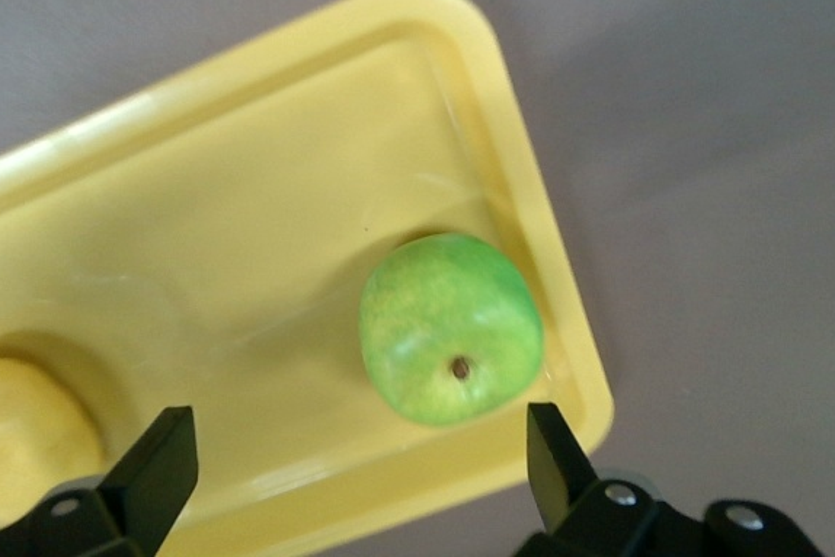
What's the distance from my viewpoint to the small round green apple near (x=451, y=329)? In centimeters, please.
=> Roughly 22.2 centimeters.
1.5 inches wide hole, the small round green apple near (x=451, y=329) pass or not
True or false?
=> false
